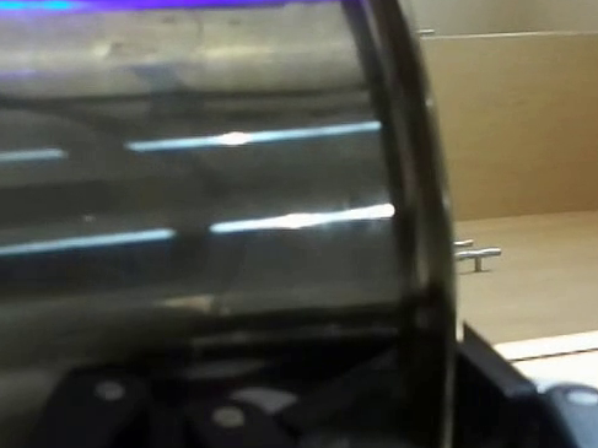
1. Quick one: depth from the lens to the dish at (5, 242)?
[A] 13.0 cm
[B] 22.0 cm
[A] 13.0 cm
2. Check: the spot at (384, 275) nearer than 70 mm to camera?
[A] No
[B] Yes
[A] No
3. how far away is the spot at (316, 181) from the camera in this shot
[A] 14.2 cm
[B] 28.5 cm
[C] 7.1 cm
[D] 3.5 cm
[A] 14.2 cm
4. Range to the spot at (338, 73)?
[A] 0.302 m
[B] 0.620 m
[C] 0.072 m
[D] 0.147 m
[D] 0.147 m
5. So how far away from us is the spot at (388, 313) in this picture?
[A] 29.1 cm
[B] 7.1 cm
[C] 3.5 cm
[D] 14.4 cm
[D] 14.4 cm
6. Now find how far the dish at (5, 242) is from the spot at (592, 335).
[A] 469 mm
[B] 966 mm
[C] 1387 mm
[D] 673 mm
[B] 966 mm
